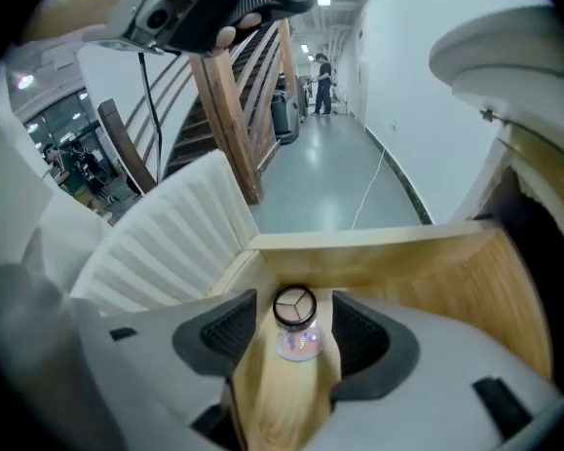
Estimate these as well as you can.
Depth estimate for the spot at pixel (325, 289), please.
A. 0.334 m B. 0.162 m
B
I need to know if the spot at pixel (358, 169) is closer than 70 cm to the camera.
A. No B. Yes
A
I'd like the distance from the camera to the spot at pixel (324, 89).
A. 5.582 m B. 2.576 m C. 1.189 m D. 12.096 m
B
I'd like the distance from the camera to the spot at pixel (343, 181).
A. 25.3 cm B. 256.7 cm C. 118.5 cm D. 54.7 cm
C
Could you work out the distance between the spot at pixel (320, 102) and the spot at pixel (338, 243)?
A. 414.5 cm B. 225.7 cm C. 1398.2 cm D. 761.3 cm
A
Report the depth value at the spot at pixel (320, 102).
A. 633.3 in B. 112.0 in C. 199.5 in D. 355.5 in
B
